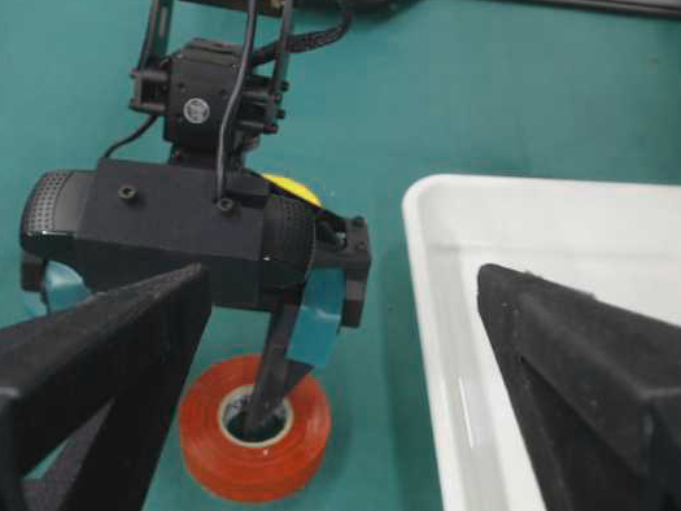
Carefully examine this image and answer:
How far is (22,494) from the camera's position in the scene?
0.089 m

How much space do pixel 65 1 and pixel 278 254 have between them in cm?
47.7

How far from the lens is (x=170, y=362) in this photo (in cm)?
13.6

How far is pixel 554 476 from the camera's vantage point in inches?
4.71

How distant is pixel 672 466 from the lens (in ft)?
0.263

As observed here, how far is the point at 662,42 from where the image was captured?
0.744 meters

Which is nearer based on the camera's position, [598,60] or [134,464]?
[134,464]

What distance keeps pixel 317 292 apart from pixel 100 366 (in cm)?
22.7

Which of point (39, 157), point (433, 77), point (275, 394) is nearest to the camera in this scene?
point (275, 394)

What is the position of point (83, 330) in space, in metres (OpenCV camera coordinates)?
(-0.033, 0.010, 0.110)

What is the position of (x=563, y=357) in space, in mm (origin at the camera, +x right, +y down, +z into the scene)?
(29, 13, 110)

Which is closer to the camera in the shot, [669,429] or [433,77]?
[669,429]

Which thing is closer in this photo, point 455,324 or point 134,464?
point 134,464

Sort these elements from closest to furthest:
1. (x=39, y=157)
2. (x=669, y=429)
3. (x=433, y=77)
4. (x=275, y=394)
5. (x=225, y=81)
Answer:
1. (x=669, y=429)
2. (x=225, y=81)
3. (x=275, y=394)
4. (x=39, y=157)
5. (x=433, y=77)

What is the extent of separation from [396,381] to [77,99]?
31.1 cm

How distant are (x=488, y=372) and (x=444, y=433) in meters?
0.089

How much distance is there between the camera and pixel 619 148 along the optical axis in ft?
2.039

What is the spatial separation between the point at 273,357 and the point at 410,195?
187mm

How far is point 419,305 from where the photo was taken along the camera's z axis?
17.07 inches

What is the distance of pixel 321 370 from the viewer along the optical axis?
448mm

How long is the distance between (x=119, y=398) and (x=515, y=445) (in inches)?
13.08

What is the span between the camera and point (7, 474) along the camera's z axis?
8.4 centimetres

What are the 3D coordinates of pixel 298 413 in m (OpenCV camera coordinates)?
(-0.019, 0.074, 0.396)
